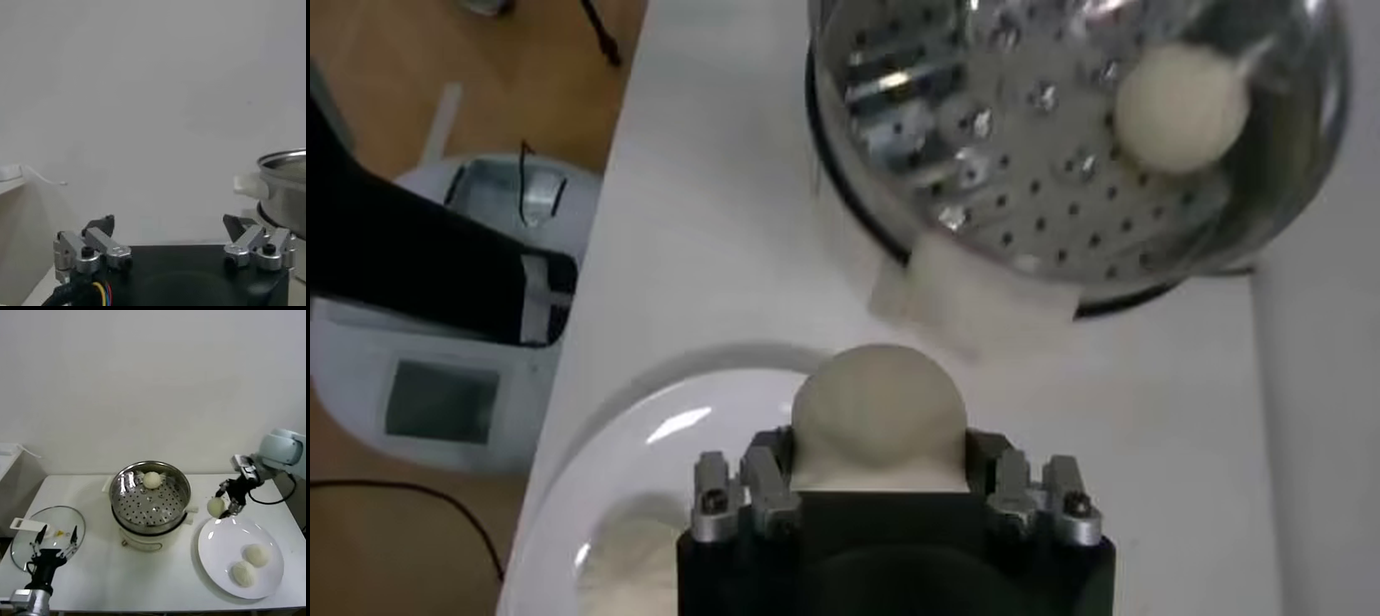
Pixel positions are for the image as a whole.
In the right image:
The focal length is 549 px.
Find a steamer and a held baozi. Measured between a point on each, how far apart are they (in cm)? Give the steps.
Steamer: at (1028, 199), depth ≈ 34.5 cm
Held baozi: at (875, 416), depth ≈ 21.0 cm
Offset in the image plane ≈ 15.1 cm
Depth offset = 34.5 - 21.0 = 13.5 cm
Total distance = √(offset in the image plane² + depth offset²) = √(15.1² + 13.5²) = 20.3 cm
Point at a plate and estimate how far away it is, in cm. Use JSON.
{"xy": [638, 462], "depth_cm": 40.7}
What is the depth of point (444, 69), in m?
1.34
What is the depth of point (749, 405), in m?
0.42
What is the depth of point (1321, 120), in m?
0.28
